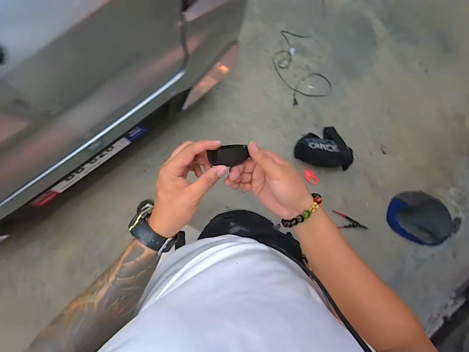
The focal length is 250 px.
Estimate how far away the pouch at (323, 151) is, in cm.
143.5
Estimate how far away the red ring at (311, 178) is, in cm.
149.2
